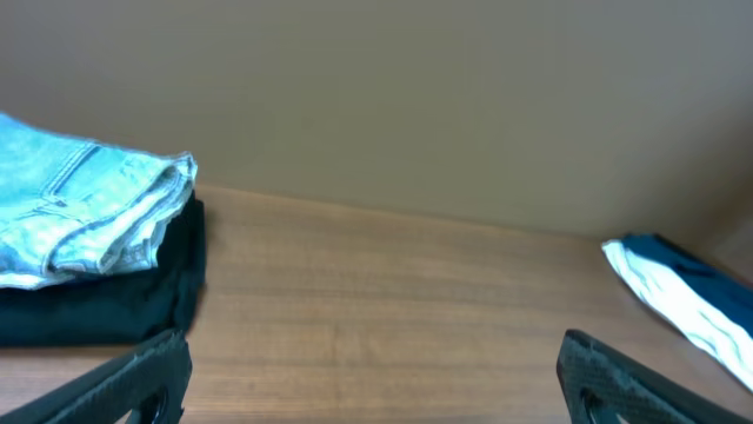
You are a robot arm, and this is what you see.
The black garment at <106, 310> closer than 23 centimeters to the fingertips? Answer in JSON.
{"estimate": false}
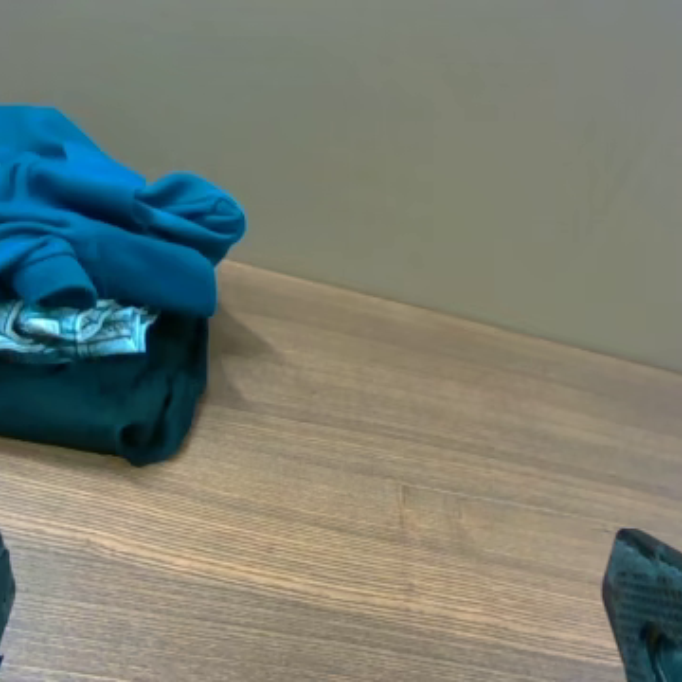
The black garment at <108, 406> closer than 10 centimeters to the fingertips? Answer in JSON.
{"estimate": false}
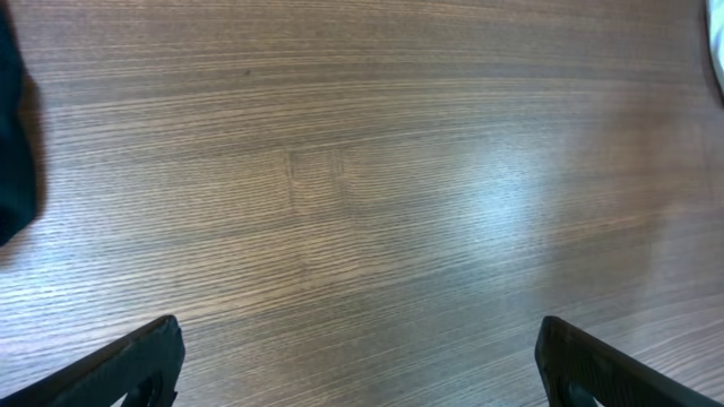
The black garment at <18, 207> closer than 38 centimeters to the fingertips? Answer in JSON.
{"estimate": true}
